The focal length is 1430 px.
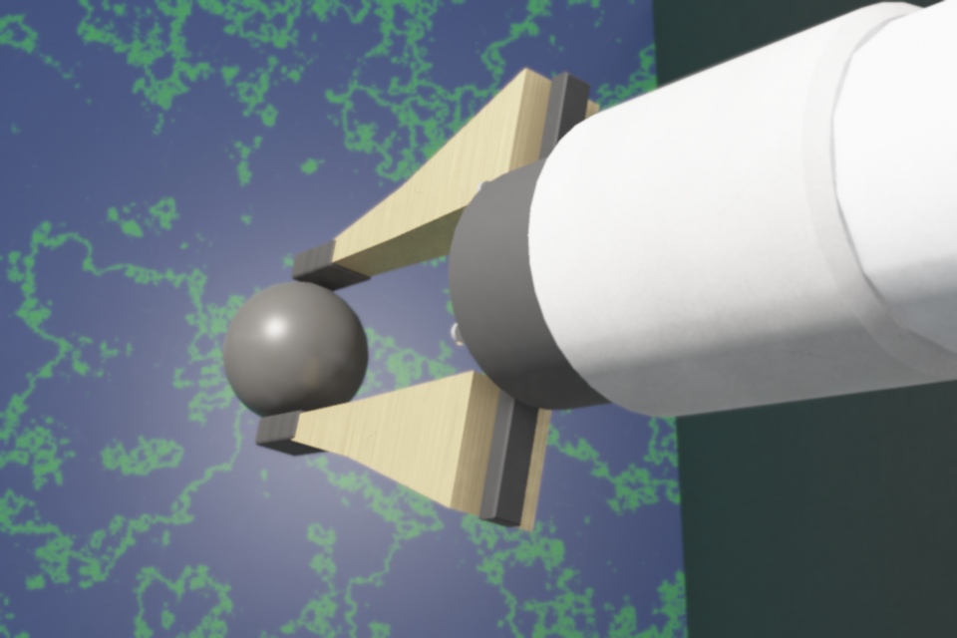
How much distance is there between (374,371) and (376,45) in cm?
36.9

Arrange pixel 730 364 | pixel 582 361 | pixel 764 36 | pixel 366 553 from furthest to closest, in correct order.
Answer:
1. pixel 366 553
2. pixel 764 36
3. pixel 582 361
4. pixel 730 364

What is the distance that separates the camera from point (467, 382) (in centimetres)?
32.2

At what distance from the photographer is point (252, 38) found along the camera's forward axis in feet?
5.239

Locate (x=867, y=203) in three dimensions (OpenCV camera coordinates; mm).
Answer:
(60, -18, 221)

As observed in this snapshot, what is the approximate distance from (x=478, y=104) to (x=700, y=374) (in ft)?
4.398

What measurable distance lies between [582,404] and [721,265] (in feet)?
0.254

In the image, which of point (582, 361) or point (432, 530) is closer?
point (582, 361)

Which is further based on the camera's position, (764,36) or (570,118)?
(764,36)

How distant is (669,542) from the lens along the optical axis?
1.481m

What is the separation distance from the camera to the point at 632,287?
25.9cm

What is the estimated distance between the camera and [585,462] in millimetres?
1499

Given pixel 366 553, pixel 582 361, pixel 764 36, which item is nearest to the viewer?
pixel 582 361

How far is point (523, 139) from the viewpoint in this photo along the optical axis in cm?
33.9

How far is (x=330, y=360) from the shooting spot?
405 millimetres

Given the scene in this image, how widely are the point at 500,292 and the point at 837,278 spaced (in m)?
0.088

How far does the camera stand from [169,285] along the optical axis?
1.540 metres

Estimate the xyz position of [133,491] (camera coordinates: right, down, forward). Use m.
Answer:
(-0.362, 0.181, 1.495)

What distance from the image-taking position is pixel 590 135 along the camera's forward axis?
0.280m

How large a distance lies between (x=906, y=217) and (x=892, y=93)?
0.019m

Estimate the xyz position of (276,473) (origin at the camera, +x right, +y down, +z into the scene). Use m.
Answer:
(-0.212, 0.162, 1.498)

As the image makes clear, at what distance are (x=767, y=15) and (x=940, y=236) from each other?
80.4 cm
